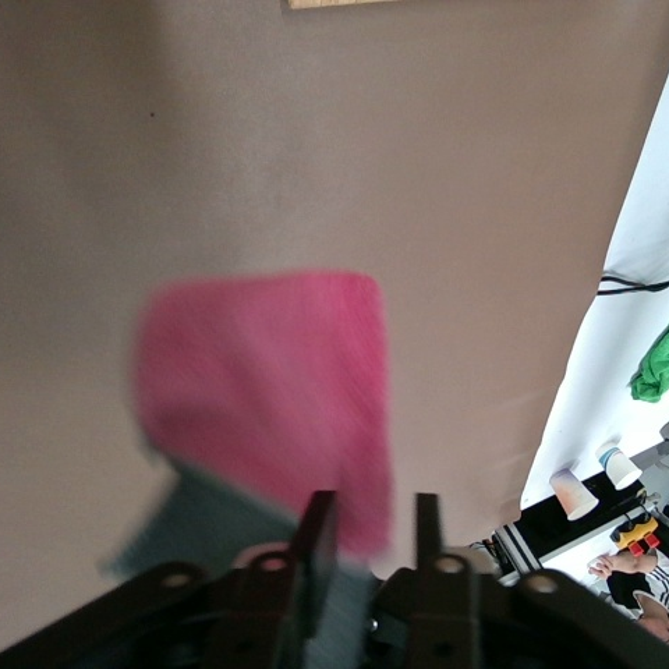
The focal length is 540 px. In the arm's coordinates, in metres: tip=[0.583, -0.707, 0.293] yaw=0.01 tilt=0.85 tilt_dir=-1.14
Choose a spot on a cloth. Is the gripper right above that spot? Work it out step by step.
Cloth: pixel (259, 377)
Spot straight below the gripper: (301, 377)
Offset right in the image ≈ -0.014 m
Offset up in the image ≈ -0.010 m
Image right, in the arm's axes = (cos(yaw), sin(yaw)) = (cos(0.01), sin(0.01)) = (1.000, 0.010)
Image up, in the arm's axes = (-sin(yaw), cos(yaw)) = (-0.010, 1.000)
Move = offset right × image right + offset up × image up = -0.014 × (1.000, 0.010) + (-0.010) × (-0.010, 1.000) = (-0.014, -0.010) m
New position = tip + move = (0.583, -0.707) + (-0.014, -0.010) = (0.569, -0.717) m
Length of the move = √((-0.014)² + (-0.010)²) = 0.017 m
Lined up (within 0.02 m)? 0.017 < 0.02, so yes
